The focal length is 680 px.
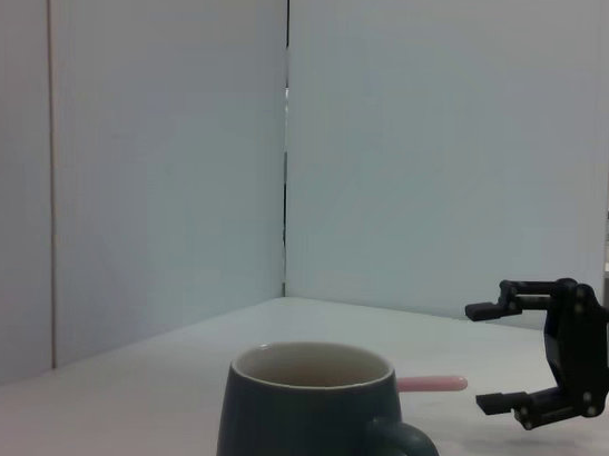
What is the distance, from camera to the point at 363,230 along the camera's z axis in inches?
36.29

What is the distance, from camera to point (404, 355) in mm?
687

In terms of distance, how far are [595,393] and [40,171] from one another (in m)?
0.465

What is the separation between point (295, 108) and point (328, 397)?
0.710m

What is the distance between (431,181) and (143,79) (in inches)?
15.24

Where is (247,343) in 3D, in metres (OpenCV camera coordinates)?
(-0.060, 0.122, 0.716)

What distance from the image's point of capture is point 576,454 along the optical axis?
0.460 m

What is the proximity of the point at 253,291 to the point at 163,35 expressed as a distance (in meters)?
0.358

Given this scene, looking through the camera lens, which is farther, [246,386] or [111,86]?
[111,86]

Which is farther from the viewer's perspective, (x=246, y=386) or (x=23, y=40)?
(x=23, y=40)

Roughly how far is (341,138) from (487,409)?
522 mm

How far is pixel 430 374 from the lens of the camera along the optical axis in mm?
625

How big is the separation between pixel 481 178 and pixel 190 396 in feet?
1.546

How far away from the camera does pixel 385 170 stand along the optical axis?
90.2cm

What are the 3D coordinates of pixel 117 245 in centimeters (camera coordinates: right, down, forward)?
(-18.6, 1.7, 67.2)

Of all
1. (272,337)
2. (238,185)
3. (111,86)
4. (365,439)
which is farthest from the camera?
(238,185)

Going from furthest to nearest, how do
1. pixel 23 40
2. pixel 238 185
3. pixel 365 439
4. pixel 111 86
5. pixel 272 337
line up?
1. pixel 238 185
2. pixel 272 337
3. pixel 111 86
4. pixel 23 40
5. pixel 365 439

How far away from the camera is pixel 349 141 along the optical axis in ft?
3.029

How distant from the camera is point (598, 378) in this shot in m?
0.459

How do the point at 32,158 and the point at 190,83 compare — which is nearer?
the point at 32,158

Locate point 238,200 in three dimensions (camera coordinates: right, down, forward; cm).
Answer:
(-8.4, -3.5, 86.1)

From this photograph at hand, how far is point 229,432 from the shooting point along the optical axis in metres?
0.309

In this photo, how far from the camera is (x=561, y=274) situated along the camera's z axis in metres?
0.811
